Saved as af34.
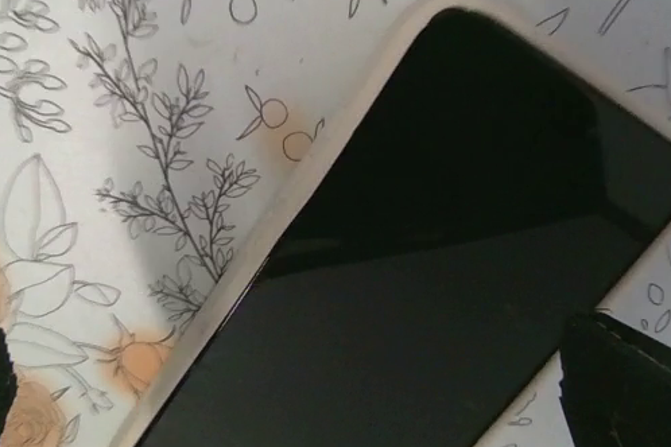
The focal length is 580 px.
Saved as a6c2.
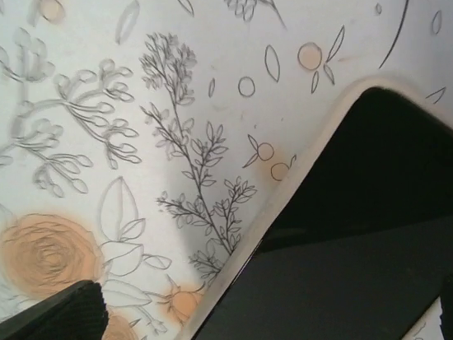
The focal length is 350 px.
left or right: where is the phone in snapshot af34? right
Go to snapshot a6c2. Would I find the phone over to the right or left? right
